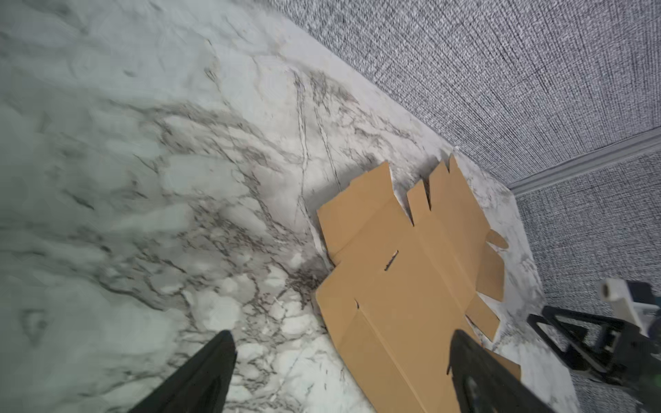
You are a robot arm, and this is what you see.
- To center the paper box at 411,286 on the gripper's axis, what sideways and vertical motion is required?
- Right by 9.1 cm and down by 11.9 cm.
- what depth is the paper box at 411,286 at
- Around 28.6 cm.
